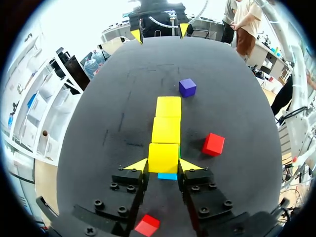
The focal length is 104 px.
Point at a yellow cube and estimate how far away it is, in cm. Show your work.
Location: (164, 157)
Edges: (148, 157), (178, 159)
Size in the image = √((178 − 148)² + (159 − 157)²) = 30 px
Physical size ≈ 3.1 cm
Depth = focal length × physical size ÷ size in the image = 104 × 3.1 ÷ 30 = 10.7 cm
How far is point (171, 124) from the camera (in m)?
0.114
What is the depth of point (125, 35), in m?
2.045
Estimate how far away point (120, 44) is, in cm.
106.7
